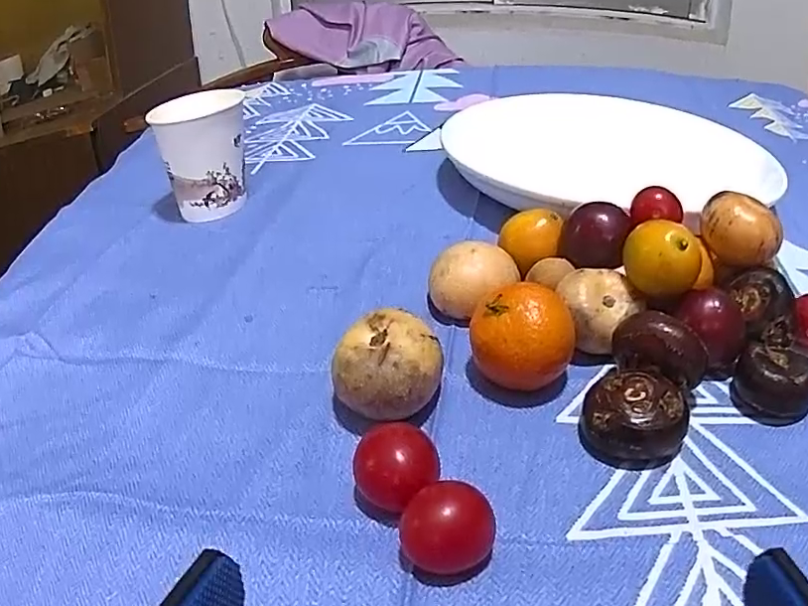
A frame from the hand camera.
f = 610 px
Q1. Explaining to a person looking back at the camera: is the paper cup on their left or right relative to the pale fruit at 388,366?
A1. right

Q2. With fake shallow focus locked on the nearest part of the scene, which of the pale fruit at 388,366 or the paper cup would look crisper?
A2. the pale fruit

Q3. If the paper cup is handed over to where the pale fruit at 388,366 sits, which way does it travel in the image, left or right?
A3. right

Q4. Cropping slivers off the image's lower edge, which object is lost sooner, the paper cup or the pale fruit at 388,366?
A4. the pale fruit

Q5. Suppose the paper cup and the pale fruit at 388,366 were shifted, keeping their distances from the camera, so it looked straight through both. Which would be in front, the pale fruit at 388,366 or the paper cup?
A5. the pale fruit

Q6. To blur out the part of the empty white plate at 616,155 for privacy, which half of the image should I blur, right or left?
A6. right

